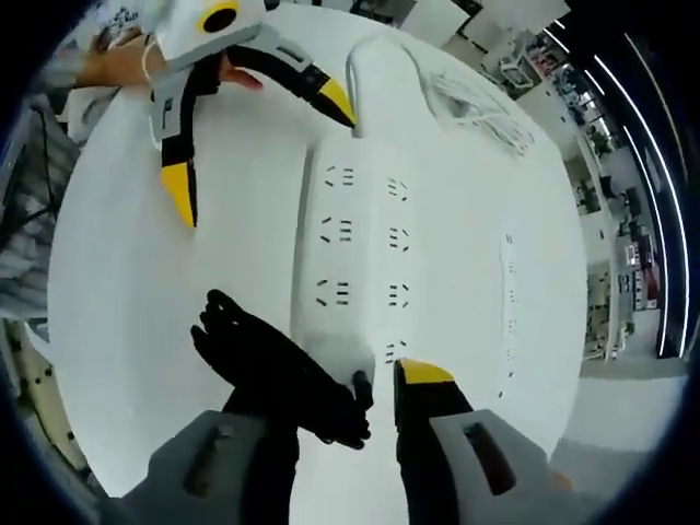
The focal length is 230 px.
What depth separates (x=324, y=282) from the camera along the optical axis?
16.8cm

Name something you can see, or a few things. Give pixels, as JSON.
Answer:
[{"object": "white charger", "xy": [342, 357]}, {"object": "power strip", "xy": [356, 235]}, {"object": "table", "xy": [131, 316]}]

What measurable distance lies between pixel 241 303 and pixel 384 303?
11.4 cm

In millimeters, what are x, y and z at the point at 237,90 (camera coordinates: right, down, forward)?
(-131, -204, 195)

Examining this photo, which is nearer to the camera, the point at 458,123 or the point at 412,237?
the point at 412,237

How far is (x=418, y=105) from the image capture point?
272 millimetres

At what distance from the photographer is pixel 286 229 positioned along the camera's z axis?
19.1cm

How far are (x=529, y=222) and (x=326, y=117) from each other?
1.243 feet

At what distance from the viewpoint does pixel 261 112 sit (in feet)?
0.656

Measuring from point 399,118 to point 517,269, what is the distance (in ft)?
0.912

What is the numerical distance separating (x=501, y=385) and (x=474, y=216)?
0.249 m

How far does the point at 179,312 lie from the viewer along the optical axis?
152 millimetres

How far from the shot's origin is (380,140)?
233mm

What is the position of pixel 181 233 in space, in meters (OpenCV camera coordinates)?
(-0.146, -0.024, 0.162)

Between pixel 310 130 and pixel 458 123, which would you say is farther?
pixel 458 123

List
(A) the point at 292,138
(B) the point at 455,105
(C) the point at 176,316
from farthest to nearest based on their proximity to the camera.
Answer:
(B) the point at 455,105
(A) the point at 292,138
(C) the point at 176,316

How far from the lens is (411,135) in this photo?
0.833 ft

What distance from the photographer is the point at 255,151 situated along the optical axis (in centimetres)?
19.2
